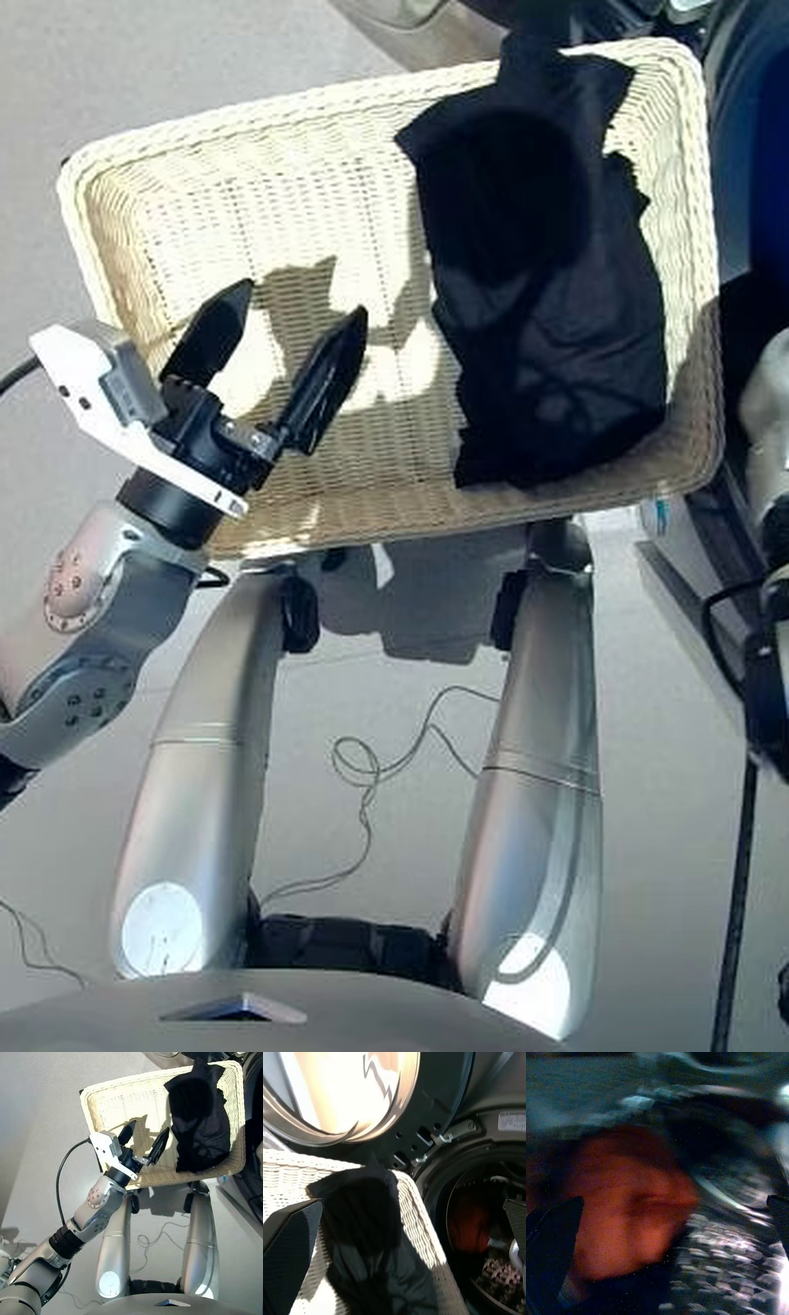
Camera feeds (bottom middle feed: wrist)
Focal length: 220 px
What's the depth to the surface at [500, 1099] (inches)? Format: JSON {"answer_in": 11.1}
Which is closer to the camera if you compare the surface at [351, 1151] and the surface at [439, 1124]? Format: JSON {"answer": "surface at [439, 1124]"}
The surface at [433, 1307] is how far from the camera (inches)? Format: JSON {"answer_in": 11.9}
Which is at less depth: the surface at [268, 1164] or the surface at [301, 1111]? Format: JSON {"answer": "surface at [268, 1164]"}
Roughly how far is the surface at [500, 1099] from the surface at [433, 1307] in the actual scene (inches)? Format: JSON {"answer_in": 11.8}
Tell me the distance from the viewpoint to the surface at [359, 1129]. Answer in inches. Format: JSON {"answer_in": 13.2}
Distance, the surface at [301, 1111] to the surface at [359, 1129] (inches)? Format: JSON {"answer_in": 4.7}
